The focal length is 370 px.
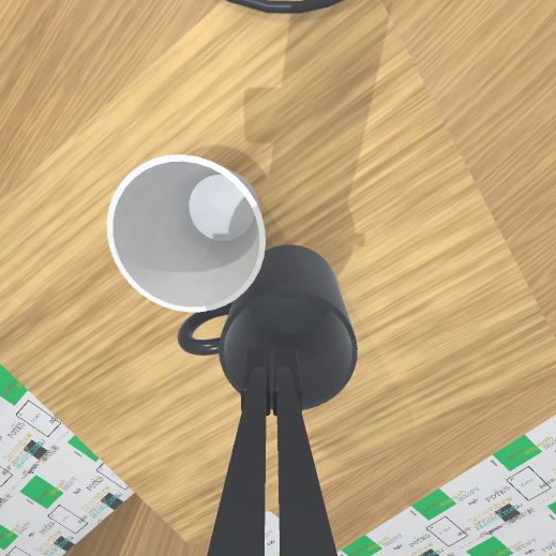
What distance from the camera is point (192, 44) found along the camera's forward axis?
0.246m

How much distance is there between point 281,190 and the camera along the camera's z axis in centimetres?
27.5

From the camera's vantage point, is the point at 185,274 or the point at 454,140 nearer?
the point at 185,274

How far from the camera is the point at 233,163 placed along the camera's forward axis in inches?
10.62

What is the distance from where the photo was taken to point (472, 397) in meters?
0.328

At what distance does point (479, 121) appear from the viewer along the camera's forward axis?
25.6cm

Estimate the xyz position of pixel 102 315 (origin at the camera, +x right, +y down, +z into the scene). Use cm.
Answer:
(-15.1, 3.2, 31.5)

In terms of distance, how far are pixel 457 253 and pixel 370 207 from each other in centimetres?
7.8

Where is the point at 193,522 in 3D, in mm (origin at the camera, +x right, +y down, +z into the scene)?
(-91, 262, 392)

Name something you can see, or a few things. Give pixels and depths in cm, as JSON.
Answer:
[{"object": "mug", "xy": [285, 324], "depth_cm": 30.6}, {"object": "cup", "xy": [186, 233], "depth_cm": 26.5}]

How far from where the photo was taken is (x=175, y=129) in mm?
264

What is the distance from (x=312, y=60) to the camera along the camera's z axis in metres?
0.247

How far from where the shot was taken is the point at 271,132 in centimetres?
26.2

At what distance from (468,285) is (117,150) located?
0.287 m

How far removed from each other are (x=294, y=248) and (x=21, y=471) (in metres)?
1.613

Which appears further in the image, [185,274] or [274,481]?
[274,481]

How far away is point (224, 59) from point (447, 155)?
0.549 feet

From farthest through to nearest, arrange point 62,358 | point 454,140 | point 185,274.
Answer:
point 62,358, point 454,140, point 185,274
